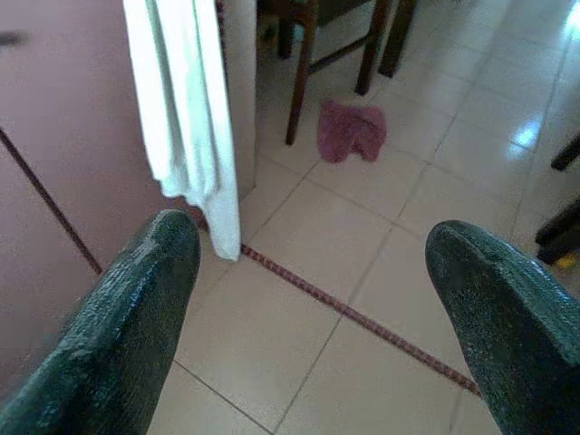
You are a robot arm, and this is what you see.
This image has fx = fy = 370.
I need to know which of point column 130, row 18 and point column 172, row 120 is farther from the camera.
point column 172, row 120

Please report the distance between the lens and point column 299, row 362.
approx. 800 mm

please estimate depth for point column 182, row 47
approx. 468 mm

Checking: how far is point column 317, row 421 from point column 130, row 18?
approx. 765 mm

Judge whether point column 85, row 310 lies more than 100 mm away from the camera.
no

